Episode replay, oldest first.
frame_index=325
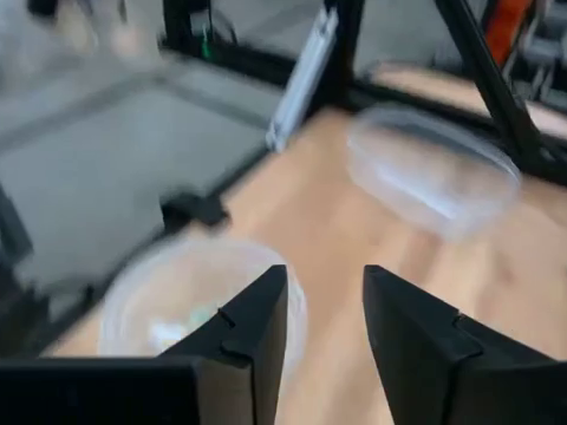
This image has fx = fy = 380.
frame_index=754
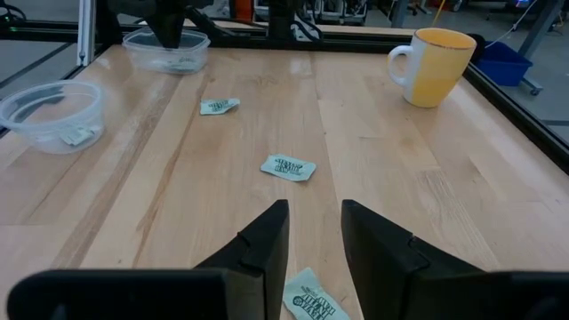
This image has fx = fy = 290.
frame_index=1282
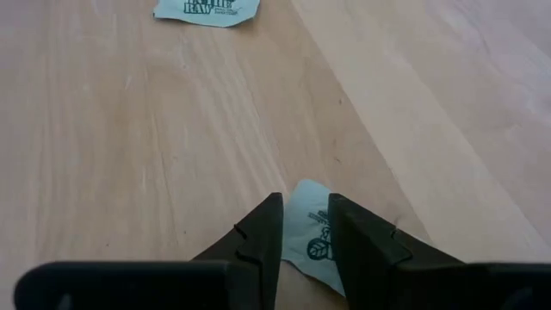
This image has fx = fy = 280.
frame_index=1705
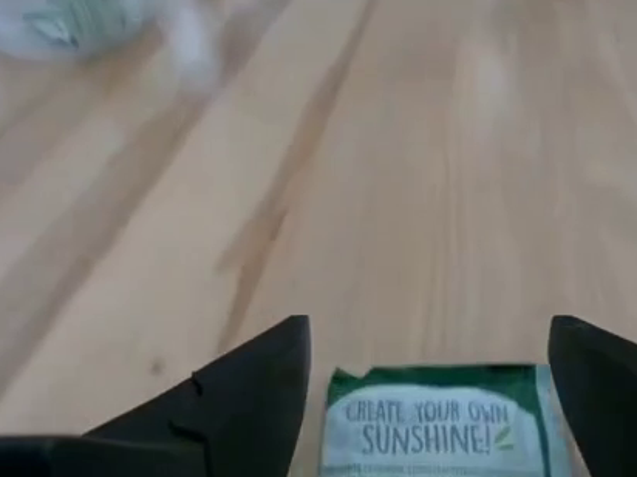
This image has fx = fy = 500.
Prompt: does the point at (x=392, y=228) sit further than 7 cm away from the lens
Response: Yes.

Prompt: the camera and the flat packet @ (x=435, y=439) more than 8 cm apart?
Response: Yes.

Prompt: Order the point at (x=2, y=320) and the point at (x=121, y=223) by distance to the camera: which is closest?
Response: The point at (x=2, y=320).

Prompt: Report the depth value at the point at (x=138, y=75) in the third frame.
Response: 13.9 cm.

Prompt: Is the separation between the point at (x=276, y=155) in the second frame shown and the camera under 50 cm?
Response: Yes.

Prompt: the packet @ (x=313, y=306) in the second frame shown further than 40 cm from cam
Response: No.

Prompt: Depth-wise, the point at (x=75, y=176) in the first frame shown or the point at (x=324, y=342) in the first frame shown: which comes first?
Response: The point at (x=324, y=342) in the first frame shown.

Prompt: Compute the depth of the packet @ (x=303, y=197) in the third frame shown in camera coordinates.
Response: 11.4 cm.

